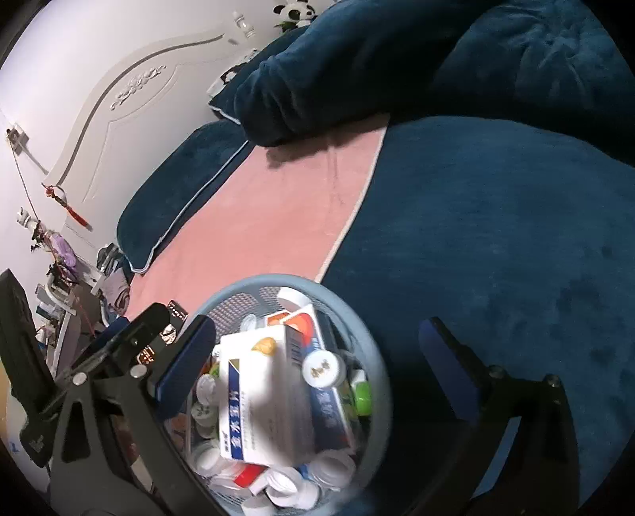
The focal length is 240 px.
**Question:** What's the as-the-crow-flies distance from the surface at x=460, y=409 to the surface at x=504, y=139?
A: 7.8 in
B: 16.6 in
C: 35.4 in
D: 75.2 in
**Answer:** B

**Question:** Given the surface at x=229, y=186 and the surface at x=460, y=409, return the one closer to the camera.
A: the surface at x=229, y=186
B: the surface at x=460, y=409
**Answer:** B

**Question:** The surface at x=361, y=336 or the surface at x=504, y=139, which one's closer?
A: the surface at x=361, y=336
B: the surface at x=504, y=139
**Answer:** A

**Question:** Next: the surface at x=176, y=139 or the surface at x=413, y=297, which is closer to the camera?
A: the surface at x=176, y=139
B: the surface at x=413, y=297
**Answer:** B

